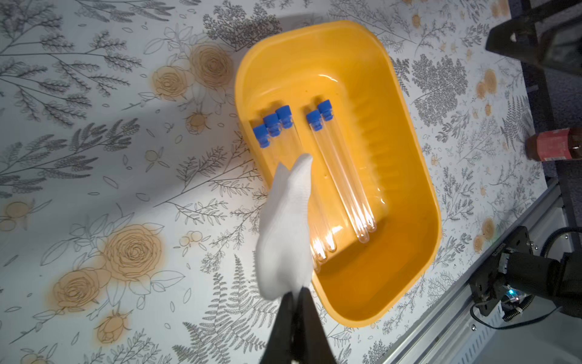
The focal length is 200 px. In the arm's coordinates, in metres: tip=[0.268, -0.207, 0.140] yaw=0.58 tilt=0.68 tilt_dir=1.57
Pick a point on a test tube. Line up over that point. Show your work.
Test tube: pixel (324, 108)
Where the gripper would land: (245, 244)
Offset right in the image ≈ 0.081 m
Offset up in the image ≈ 0.138 m
Image right, in the arm's axes = (cos(yaw), sin(yaw)) = (cos(0.58), sin(0.58)) = (0.836, 0.548)
Image up, in the arm's axes = (-sin(yaw), cos(yaw)) = (-0.548, 0.836)
Move = offset right · image right + offset up · image up = 0.081 · (0.836, 0.548) + 0.138 · (-0.548, 0.836) = (-0.008, 0.160) m
Goal = tip + move = (0.268, -0.207) + (-0.008, 0.160) = (0.260, -0.047) m
Distance to move = √((-0.008)² + 0.160²) = 0.160 m
Lined up before moving (within 0.02 m)? 0.160 ≥ 0.02, so no
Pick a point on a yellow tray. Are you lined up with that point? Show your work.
Yellow tray: pixel (310, 65)
Where the gripper would land: (245, 244)
Offset right in the image ≈ 0.059 m
Offset up in the image ≈ 0.176 m
Image right, in the arm's axes = (cos(yaw), sin(yaw)) = (cos(0.58), sin(0.58)) = (0.836, 0.548)
Image up, in the arm's axes = (-sin(yaw), cos(yaw)) = (-0.548, 0.836)
Move = offset right · image right + offset up · image up = 0.059 · (0.836, 0.548) + 0.176 · (-0.548, 0.836) = (-0.047, 0.179) m
Goal = tip + move = (0.268, -0.207) + (-0.047, 0.179) = (0.221, -0.028) m
Distance to move = √((-0.047)² + 0.179²) = 0.185 m
Lined up (within 0.02 m)? 0.185 ≥ 0.02, so no
